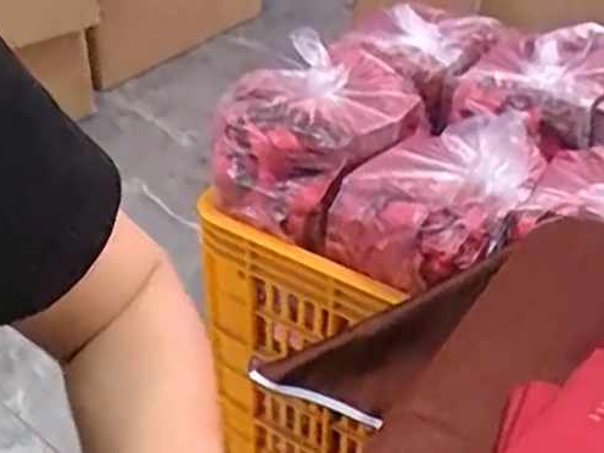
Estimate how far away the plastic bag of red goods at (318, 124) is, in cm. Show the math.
Edge pixels: (372, 54), (228, 214)
Actual size ≈ 21.6 cm
Size in the image = √((372 − 228)² + (214 − 54)²) = 215 px
Focal length ≈ 820 px
Distance = focal length × actual size ÷ size in the image = 820 × 21.6 ÷ 215 = 82.4 cm
